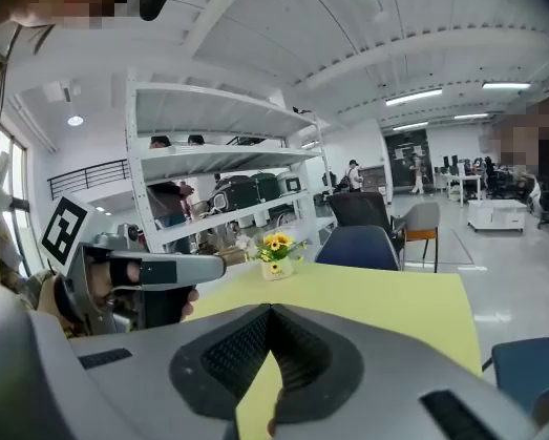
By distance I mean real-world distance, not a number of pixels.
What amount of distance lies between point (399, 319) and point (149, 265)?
477 millimetres

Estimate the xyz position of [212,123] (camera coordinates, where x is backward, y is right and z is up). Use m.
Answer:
(-1.320, -0.580, 0.922)

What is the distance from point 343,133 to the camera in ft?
15.855

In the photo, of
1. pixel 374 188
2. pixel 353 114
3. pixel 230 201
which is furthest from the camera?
pixel 374 188

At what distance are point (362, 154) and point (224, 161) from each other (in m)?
5.034

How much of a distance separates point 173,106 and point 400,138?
6.970 metres

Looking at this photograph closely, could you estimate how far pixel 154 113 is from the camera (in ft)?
2.795

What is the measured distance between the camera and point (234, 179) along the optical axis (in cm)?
111.3

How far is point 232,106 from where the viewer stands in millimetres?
1113

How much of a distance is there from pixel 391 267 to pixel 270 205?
0.881 metres

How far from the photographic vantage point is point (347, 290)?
0.442m

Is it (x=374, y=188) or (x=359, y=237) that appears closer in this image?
(x=359, y=237)

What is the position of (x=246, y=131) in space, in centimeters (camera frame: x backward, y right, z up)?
(-175.1, -33.3, 105.8)

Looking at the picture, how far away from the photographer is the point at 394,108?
11.342 ft

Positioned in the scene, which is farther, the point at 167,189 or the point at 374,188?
the point at 374,188

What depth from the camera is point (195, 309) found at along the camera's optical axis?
0.499 metres

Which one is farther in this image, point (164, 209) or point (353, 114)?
point (353, 114)

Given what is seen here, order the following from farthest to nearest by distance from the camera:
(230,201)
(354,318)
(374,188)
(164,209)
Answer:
1. (374,188)
2. (164,209)
3. (230,201)
4. (354,318)

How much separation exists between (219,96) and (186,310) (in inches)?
50.13

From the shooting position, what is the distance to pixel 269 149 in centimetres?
121.9

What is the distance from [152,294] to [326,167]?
2.165m

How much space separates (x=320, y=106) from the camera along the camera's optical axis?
3.364 metres

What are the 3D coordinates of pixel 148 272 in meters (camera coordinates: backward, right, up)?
(-0.100, -0.098, -0.040)
